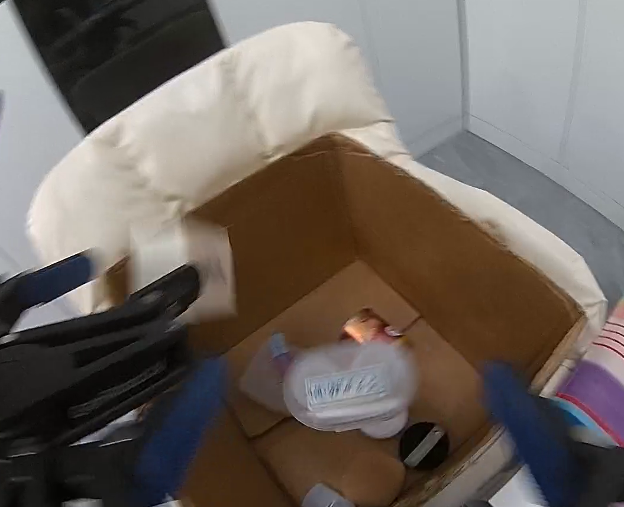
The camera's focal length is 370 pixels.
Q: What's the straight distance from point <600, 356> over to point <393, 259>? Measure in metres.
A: 0.272 m.
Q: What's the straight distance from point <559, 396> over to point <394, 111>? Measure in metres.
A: 0.982 m.
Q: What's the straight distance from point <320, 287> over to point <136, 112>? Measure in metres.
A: 0.346 m.
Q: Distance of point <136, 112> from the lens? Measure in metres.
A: 0.408 m.
